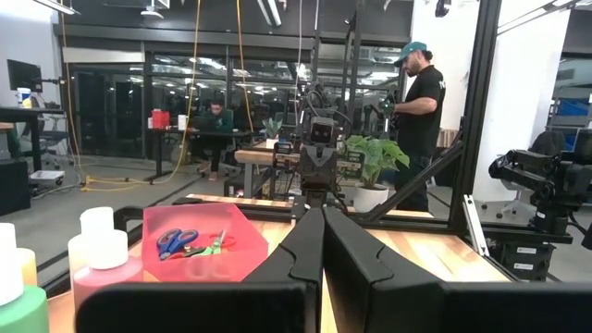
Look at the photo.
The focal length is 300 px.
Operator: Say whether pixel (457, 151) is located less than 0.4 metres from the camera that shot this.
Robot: no
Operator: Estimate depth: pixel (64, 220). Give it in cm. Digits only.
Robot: 283.4
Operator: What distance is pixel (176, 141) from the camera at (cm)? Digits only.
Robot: 437.7
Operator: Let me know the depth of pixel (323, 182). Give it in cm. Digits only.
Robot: 76.2
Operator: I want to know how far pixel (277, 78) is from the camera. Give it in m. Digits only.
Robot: 4.465
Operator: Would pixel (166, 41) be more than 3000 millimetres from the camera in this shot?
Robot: yes
